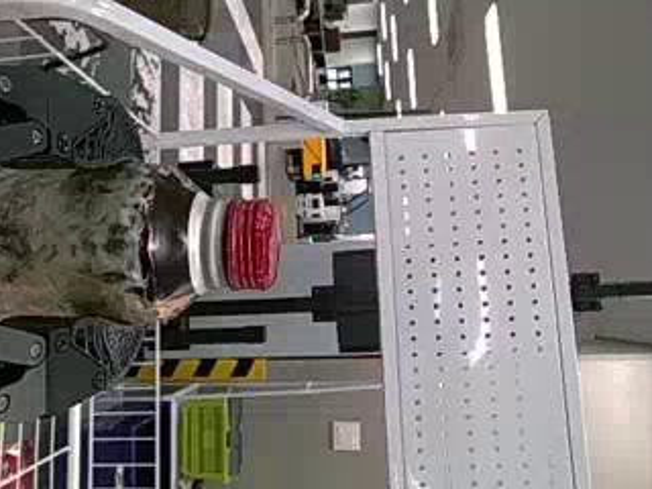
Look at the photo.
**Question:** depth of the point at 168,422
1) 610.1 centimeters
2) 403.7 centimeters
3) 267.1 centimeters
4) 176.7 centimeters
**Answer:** 4

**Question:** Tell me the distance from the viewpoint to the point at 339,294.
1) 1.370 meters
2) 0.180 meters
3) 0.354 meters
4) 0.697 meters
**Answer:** 1

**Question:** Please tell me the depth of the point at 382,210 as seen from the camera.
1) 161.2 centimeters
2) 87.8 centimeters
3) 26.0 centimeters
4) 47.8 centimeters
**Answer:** 4

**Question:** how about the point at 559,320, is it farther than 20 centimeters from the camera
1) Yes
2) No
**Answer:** 1

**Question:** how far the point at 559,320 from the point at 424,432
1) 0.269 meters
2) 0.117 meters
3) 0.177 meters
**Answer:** 3

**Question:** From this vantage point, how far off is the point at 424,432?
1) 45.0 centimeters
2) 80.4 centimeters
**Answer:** 1

